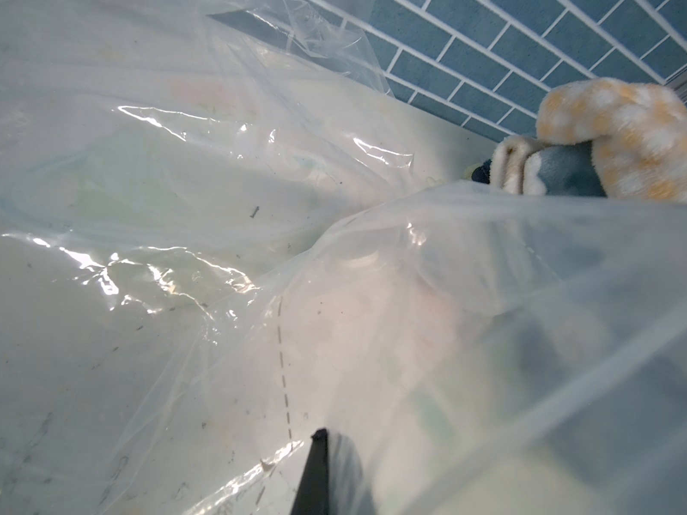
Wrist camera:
Measured from the camera, the spot at pixel (262, 295) is 22.6 cm away.
Comparing how far the spot at pixel (5, 480) and the spot at pixel (603, 145) are from the camera, the farther is the spot at pixel (603, 145).
The spot at pixel (127, 439) is at a depth of 15.9 cm.
Of the spot at pixel (44, 255) and the spot at pixel (176, 180), the shallower in depth is the spot at pixel (44, 255).
The distance between the lens and the spot at pixel (105, 137) is 22.4 cm.
